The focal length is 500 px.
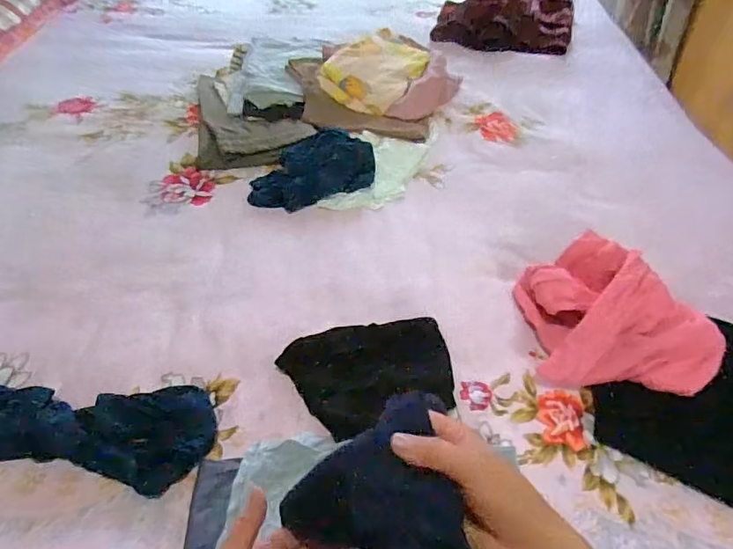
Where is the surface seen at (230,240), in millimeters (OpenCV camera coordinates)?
(-237, -59, 878)

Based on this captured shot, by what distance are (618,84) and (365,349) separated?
3.566 feet

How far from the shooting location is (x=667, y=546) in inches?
21.83

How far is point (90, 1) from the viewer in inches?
61.02

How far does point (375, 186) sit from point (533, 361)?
0.45 metres

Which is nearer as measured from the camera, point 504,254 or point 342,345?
point 342,345

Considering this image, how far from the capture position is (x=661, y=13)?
2.22 metres

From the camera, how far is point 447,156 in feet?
3.36

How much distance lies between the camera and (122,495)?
588mm

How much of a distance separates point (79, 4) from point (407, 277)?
145.1 centimetres

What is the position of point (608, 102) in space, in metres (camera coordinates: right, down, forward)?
(0.593, -0.423, 1.237)

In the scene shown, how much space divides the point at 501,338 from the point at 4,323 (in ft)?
2.38

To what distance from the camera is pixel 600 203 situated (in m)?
0.97

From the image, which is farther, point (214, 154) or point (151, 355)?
point (214, 154)

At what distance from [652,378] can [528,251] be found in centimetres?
28.0

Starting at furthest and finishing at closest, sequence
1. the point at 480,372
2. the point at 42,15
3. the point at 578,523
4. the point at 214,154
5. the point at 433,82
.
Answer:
the point at 42,15, the point at 433,82, the point at 214,154, the point at 480,372, the point at 578,523

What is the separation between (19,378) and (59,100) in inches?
29.98

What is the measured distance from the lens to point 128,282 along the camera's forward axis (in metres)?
0.79

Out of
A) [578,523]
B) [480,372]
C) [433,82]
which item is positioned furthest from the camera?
[433,82]

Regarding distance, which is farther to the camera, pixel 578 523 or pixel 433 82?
pixel 433 82

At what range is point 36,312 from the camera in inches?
29.52

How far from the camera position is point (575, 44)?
1.41 metres

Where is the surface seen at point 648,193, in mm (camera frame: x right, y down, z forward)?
(547, -156, 975)
